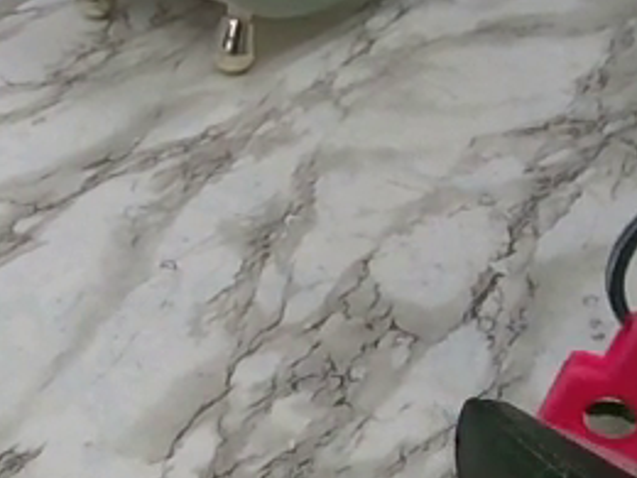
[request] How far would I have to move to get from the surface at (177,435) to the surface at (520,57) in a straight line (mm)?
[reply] 289
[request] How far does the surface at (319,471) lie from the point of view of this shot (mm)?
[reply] 309
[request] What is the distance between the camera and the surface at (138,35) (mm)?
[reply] 569
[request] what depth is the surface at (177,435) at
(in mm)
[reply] 325
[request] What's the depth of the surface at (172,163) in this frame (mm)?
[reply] 460
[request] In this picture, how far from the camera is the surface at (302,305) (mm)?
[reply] 373
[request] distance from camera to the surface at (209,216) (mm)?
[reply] 423
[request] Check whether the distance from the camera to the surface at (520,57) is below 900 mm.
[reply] Yes.
